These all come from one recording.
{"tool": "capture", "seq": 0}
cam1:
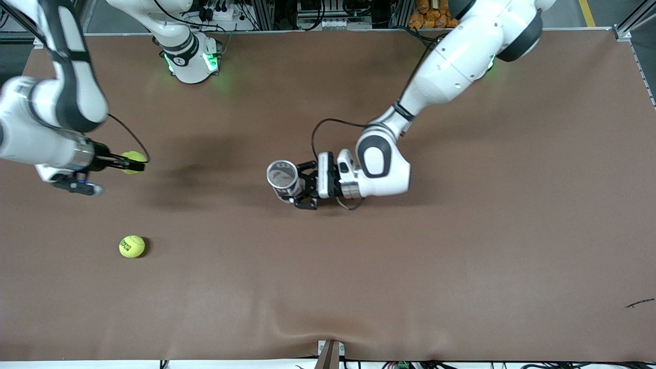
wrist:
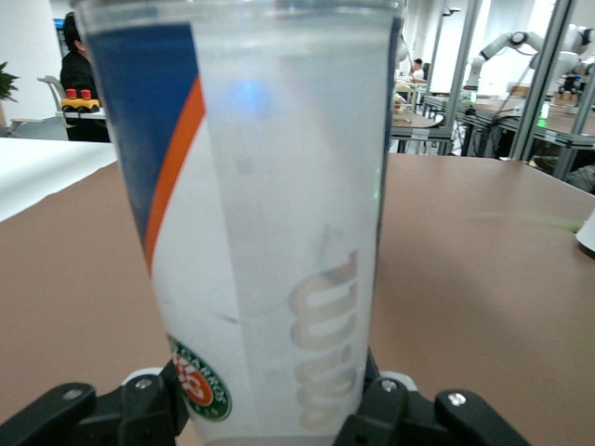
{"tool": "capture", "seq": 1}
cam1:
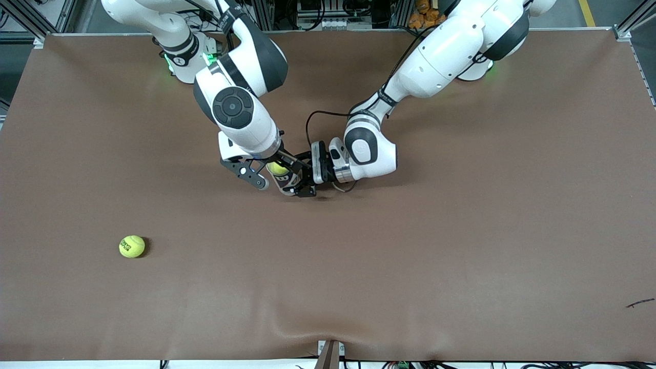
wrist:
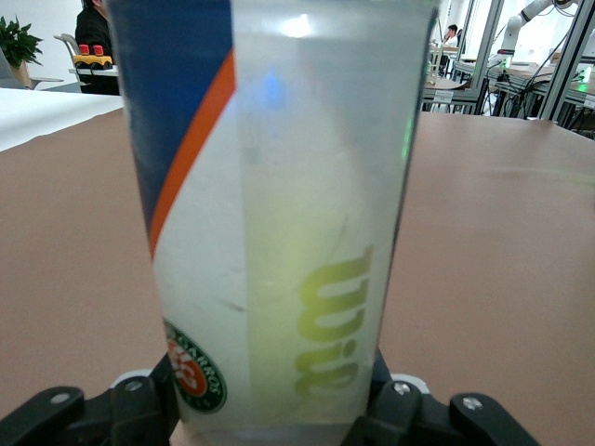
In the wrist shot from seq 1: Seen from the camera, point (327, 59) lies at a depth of 6.6 cm.
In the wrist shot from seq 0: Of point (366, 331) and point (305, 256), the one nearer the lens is point (305, 256).
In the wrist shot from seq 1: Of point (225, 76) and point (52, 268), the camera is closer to point (225, 76).
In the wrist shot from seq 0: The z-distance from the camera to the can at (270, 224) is 7.3 cm.
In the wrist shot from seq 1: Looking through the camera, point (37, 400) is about 10.1 cm away.
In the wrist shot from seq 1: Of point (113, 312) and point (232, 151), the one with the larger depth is point (113, 312).
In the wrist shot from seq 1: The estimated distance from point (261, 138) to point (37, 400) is 9.9 cm.
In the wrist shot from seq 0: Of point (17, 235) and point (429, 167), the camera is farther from point (429, 167).
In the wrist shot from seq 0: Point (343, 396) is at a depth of 10.2 cm.
